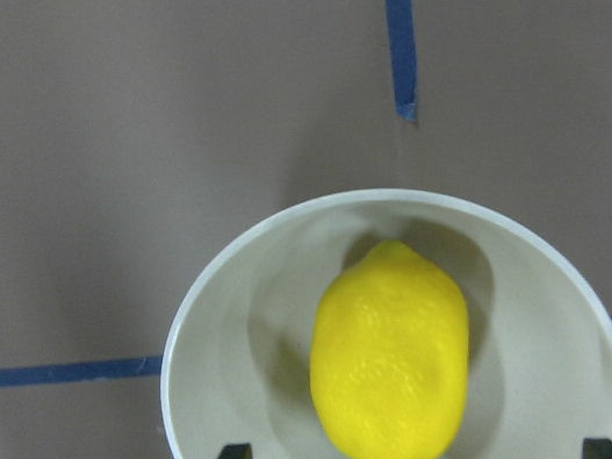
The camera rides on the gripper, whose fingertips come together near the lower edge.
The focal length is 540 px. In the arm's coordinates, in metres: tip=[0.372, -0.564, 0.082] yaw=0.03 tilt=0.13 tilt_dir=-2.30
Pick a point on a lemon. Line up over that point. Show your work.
Lemon: at (388, 354)
Where the gripper would land: (414, 412)
Offset right in the image ≈ -0.008 m
Offset up in the image ≈ 0.021 m
Image right, in the arm's axes = (cos(yaw), sin(yaw)) = (cos(0.03), sin(0.03)) = (1.000, 0.030)
Image up, in the arm's axes = (-sin(yaw), cos(yaw)) = (-0.030, 1.000)
Move = offset right × image right + offset up × image up = -0.008 × (1.000, 0.030) + 0.021 × (-0.030, 1.000) = (-0.009, 0.021) m
Goal = tip + move = (0.372, -0.564) + (-0.009, 0.021) = (0.363, -0.543) m
Distance to move = √((-0.009)² + 0.021²) = 0.023 m
Lined up before the move (within 0.02 m)? 0.023 ≥ 0.02, so no
